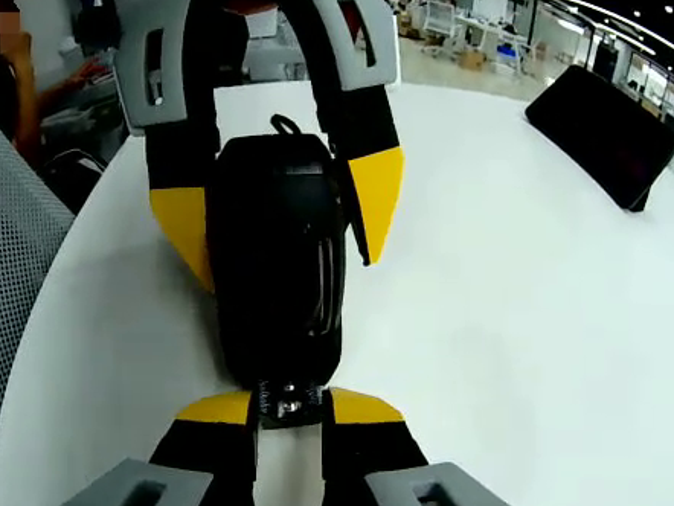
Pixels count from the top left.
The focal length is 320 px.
The depth at the surface at (452, 63) is three hundred twenty-six centimetres.
The distance from the camera to the surface at (353, 35) comes out to nine centimetres.
The estimated distance from the surface at (430, 360) to the surface at (353, 35) is fifteen centimetres.
Subtracting the depth of the surface at (41, 413) from that of the surface at (136, 288) gives six centimetres.
Of the surface at (430, 360) and the surface at (154, 107), the one sitting further away is the surface at (430, 360).
